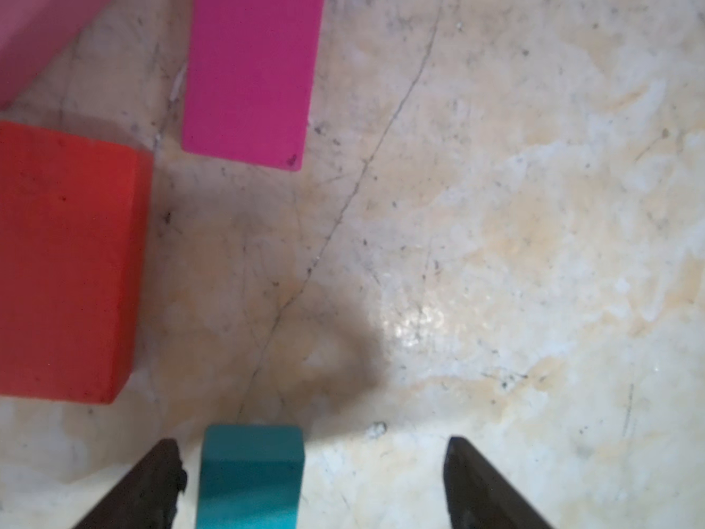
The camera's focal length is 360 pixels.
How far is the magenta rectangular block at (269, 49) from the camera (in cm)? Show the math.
Real size ≈ 2.8 cm
Endpoints: (190, 40), (316, 55)
Size in the image = √((316 - 190)² + (55 - 40)²) = 127 px
Distance from the camera = focal length × real size / size in the image = 360 × 2.8 / 127 = 7.9 cm
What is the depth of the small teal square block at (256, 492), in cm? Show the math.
Real size ≈ 2.9 cm
Endpoints: (198, 488), (299, 496)
Size in the image = √((299 - 198)² + (496 - 488)²) = 101 px
Distance from the camera = focal length × real size / size in the image = 360 × 2.9 / 101 = 10.3 cm
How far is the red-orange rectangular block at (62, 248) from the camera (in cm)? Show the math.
Real size ≈ 5.9 cm
Endpoints: (48, 399), (74, 135)
Size in the image = √((74 - 48)² + (399 - 135)²) = 265 px
Distance from the camera = focal length × real size / size in the image = 360 × 5.9 / 265 = 8.0 cm
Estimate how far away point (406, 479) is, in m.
0.129
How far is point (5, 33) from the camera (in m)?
0.072
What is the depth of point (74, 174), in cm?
7.9
